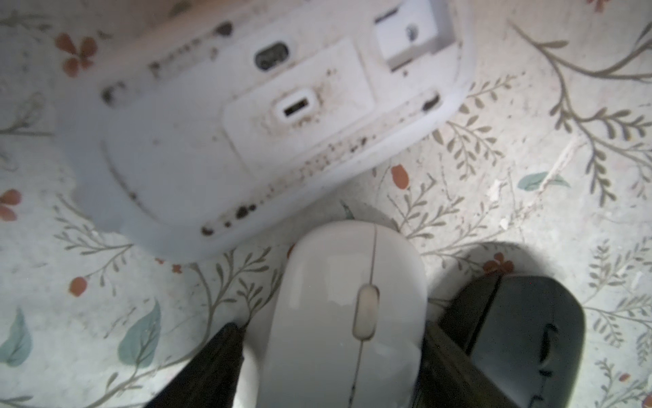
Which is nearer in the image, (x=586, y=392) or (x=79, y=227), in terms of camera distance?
(x=79, y=227)

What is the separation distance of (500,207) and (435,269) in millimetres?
36

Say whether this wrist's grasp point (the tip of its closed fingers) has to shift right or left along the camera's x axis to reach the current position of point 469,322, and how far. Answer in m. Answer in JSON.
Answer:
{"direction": "right", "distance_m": 0.054}

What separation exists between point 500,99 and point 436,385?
0.099m

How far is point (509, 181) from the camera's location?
93mm

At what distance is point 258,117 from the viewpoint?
0.055 metres

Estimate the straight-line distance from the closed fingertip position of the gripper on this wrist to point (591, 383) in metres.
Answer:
0.153

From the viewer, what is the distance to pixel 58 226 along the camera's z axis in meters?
0.080

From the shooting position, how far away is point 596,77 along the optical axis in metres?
0.087

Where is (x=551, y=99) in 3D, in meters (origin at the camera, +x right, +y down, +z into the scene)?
(0.087, -0.037, 0.088)

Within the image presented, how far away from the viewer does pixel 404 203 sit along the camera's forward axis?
0.091m

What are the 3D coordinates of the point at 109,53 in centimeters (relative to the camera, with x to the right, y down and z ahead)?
(-6.7, -4.4, 7.1)

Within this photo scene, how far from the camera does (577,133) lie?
3.61 inches

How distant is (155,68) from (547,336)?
0.142m

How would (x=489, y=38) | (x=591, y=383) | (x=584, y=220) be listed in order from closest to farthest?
1. (x=489, y=38)
2. (x=584, y=220)
3. (x=591, y=383)

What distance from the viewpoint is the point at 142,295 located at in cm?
8.8

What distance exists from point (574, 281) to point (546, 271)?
0.017 m

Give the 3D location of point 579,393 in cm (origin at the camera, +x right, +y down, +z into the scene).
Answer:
(14.0, 9.8, 12.5)

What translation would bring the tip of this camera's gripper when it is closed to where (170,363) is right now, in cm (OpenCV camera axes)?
(-6.5, 1.2, 0.1)

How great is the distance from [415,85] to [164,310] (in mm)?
116

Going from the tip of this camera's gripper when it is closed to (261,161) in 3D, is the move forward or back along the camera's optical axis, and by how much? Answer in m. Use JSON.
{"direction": "back", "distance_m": 0.037}

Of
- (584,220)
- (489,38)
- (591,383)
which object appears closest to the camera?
(489,38)

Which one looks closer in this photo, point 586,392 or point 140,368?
point 140,368

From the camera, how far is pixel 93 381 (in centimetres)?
9.4

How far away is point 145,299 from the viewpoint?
3.50 inches

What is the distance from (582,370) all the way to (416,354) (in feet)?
0.404
